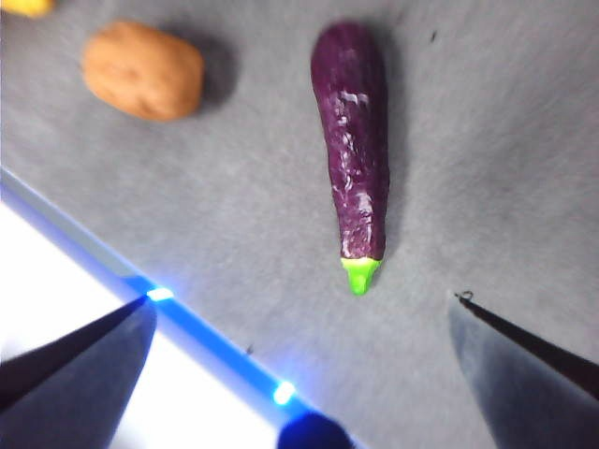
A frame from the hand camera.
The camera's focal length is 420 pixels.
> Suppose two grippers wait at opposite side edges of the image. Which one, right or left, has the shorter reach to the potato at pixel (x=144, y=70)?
Left.
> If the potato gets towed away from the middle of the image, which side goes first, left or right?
Left.
